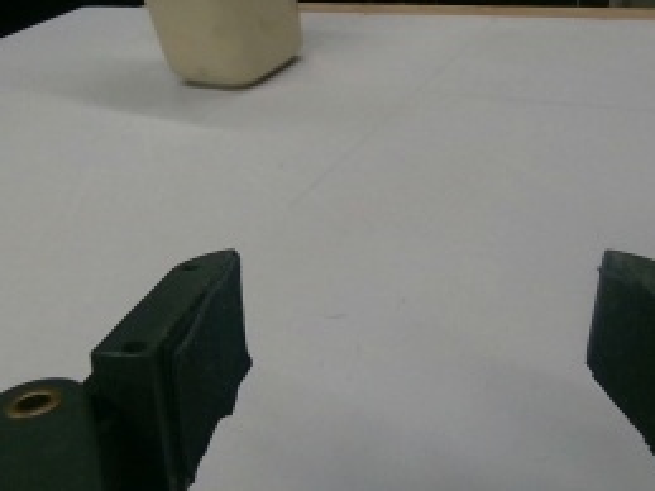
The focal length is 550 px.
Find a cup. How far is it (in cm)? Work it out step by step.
Location: (218, 18)
Edge pixels: (155, 29), (299, 29)
Span in pixels = 299 - 155 = 144 px
True span ≈ 9.6 cm
Depth = focal length * true span / span in pixels = 550 * 9.6 / 144 = 36.7 cm
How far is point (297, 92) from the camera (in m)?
0.354
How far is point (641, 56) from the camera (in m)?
0.329
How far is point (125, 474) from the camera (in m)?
0.071
